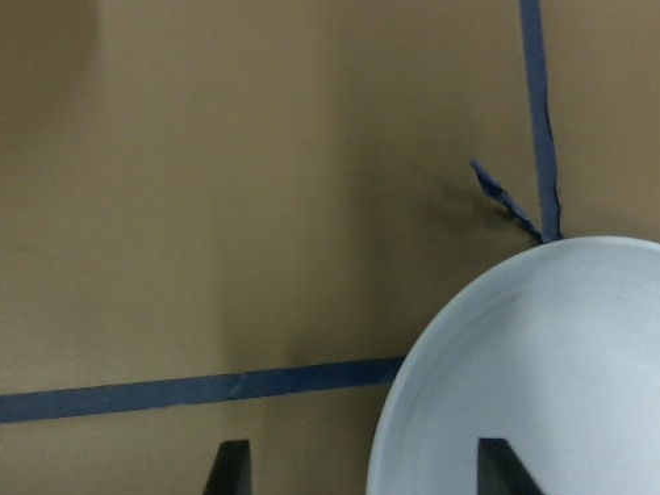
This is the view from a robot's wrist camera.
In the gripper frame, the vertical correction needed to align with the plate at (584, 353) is 0.3 cm up.
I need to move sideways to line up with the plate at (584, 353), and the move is 10.1 cm to the right.
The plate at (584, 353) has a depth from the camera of 25.8 cm.
